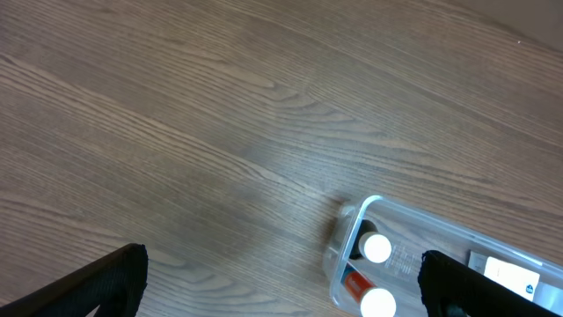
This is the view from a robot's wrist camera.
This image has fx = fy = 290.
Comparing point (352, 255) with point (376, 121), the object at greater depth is point (376, 121).
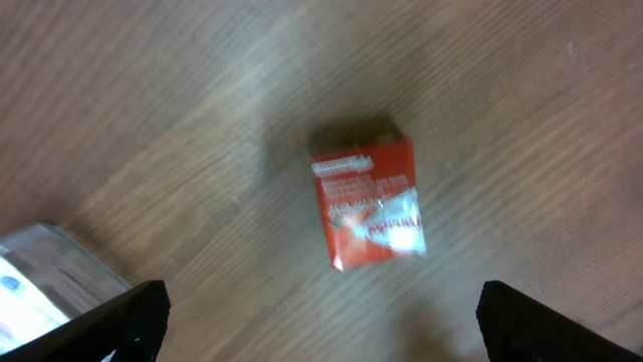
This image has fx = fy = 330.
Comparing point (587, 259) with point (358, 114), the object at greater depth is point (587, 259).
